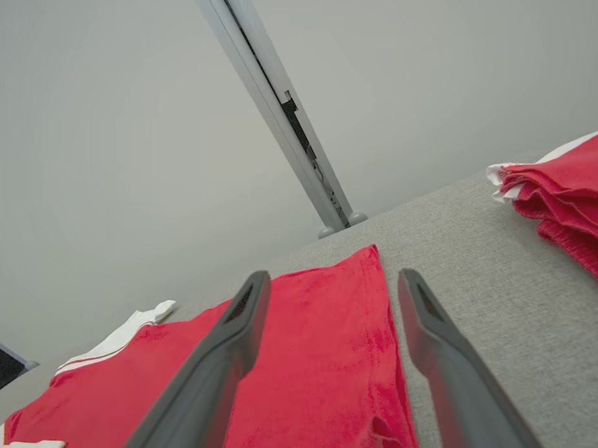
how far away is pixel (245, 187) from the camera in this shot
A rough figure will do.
Pixel (245, 187) sits about 63 cm away.
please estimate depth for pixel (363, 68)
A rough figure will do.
51 cm.
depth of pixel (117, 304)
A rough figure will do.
Estimated at 79 cm.
